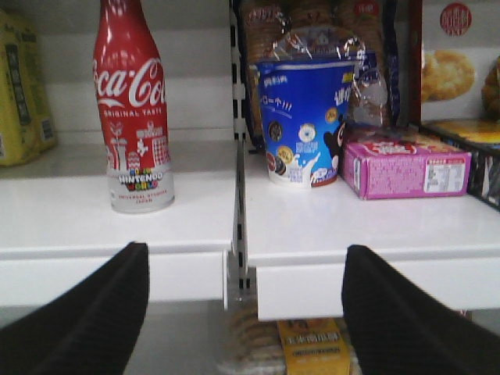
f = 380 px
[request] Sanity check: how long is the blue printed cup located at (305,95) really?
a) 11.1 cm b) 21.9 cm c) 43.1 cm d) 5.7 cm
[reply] a
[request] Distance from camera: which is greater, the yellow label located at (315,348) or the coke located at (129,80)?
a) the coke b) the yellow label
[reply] b
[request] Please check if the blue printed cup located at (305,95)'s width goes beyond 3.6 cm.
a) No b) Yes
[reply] b
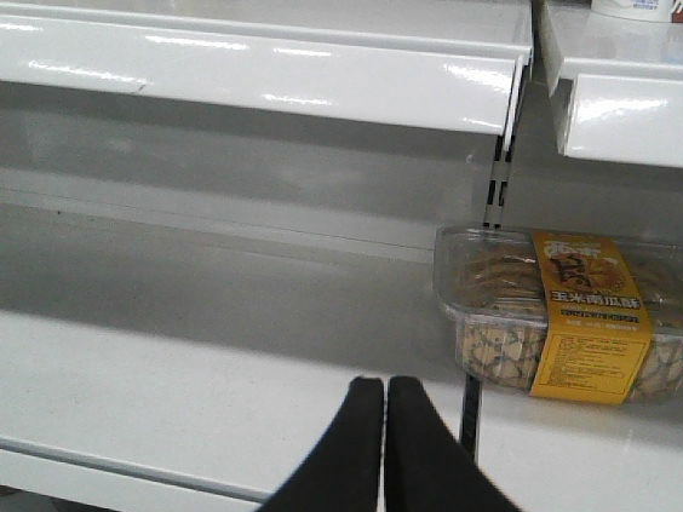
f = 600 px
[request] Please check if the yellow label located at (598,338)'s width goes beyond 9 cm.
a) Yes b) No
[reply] b
